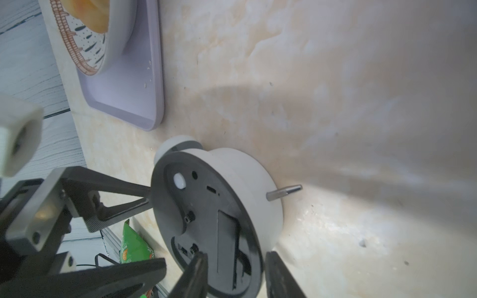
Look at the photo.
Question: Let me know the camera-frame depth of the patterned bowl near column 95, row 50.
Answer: 0.222 meters

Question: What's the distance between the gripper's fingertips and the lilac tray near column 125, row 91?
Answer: 0.267 meters

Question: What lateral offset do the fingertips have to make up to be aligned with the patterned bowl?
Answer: left: 0.190 meters

